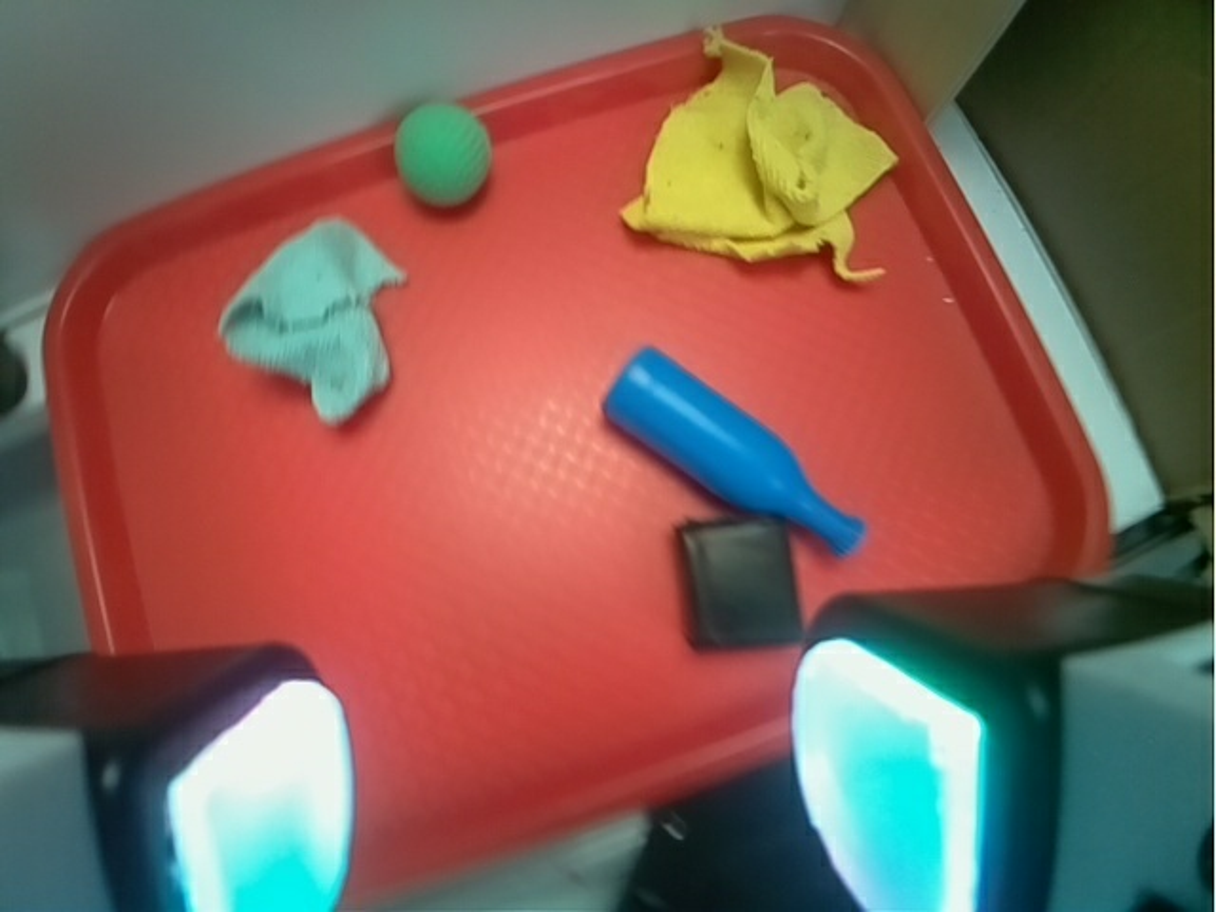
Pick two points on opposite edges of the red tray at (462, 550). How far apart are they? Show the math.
Actual size ≈ 40.7 cm
Edges: (88, 616), (1009, 291)
Size in the image = √((1009 - 88)² + (616 - 291)²) = 977 px
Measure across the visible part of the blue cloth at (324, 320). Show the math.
Actual size ≈ 6.6 cm
Edges: (264, 263), (386, 379)
Size in the image = √((386 - 264)² + (379 - 263)²) = 168 px
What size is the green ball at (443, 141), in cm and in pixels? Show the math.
Actual size ≈ 4.1 cm
Edges: (443, 103), (443, 206)
Size in the image = 206 - 103 = 103 px
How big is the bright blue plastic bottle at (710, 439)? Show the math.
Actual size ≈ 11.2 cm
Edges: (621, 376), (860, 545)
Size in the image = √((860 - 621)² + (545 - 376)²) = 293 px
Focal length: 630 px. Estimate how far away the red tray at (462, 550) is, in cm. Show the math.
Depth = focal length × actual size / size in the image = 630 × 40.7 / 977 = 26.2 cm
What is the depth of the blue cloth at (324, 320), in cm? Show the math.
Depth = focal length × actual size / size in the image = 630 × 6.6 / 168 = 24.8 cm
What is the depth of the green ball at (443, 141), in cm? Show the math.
Depth = focal length × actual size / size in the image = 630 × 4.1 / 103 = 25.1 cm
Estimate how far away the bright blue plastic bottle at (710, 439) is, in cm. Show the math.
Depth = focal length × actual size / size in the image = 630 × 11.2 / 293 = 24.1 cm
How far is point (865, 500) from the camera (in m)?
0.257
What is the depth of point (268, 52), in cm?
22.9
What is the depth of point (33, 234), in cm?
25.6
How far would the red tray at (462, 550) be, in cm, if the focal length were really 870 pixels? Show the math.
Depth = focal length × actual size / size in the image = 870 × 40.7 / 977 = 36.2 cm
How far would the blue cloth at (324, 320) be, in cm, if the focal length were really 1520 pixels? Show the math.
Depth = focal length × actual size / size in the image = 1520 × 6.6 / 168 = 59.7 cm
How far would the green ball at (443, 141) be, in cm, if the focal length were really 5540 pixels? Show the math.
Depth = focal length × actual size / size in the image = 5540 × 4.1 / 103 = 220.5 cm
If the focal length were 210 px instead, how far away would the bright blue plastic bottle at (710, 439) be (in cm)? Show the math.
Depth = focal length × actual size / size in the image = 210 × 11.2 / 293 = 8.0 cm
